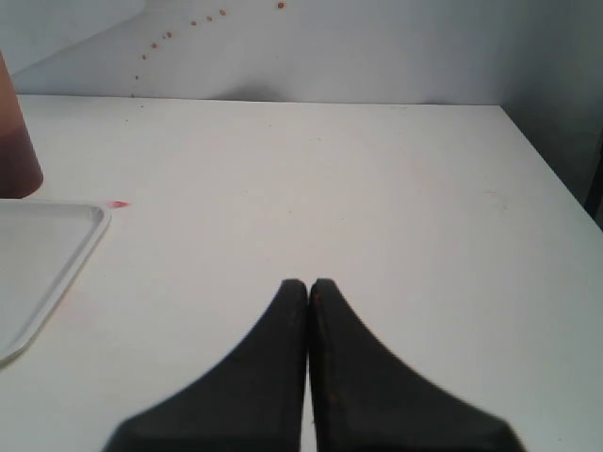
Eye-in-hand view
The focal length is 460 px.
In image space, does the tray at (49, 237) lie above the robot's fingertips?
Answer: yes
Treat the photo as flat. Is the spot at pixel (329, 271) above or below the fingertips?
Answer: above
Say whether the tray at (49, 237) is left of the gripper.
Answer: yes
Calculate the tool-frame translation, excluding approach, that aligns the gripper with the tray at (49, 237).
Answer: left 8.9 inches, down 4.0 inches
